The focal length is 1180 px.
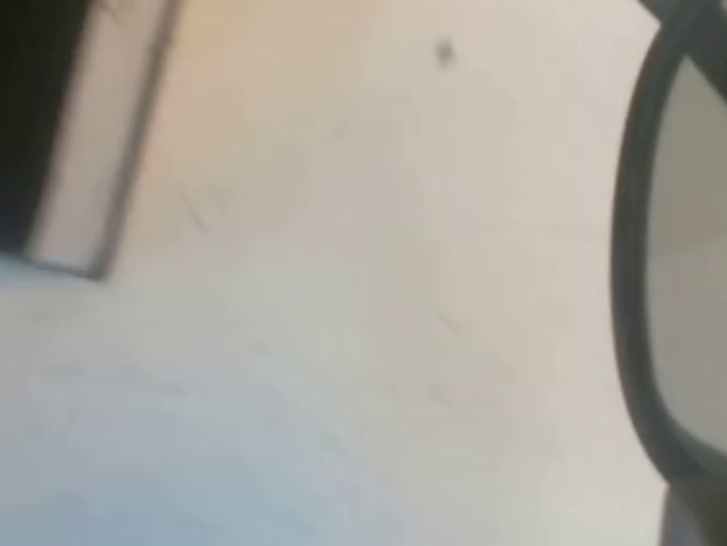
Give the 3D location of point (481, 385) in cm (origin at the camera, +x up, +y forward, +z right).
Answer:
(-2.2, 22.8, 2.3)

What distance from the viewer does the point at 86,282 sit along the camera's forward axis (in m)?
0.242

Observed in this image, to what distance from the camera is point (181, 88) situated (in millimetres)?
243

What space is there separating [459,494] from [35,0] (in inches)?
4.64

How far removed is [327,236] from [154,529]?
0.069m

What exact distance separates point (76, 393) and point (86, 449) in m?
0.012

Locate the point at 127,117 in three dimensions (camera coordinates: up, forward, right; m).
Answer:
(0.031, 0.240, -0.048)

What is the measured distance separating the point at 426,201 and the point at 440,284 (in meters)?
0.017

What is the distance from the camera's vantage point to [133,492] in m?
0.237

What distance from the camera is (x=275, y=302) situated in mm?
236

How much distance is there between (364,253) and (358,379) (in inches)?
0.99

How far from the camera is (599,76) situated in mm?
231

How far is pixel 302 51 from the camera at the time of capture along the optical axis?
0.240 m

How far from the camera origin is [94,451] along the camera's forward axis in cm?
23.9

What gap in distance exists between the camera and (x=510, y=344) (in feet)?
0.747

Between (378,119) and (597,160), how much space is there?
43 millimetres

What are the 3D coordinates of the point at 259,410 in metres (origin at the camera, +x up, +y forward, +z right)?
(-0.028, 0.234, -0.021)

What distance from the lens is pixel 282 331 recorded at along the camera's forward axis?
0.235 m
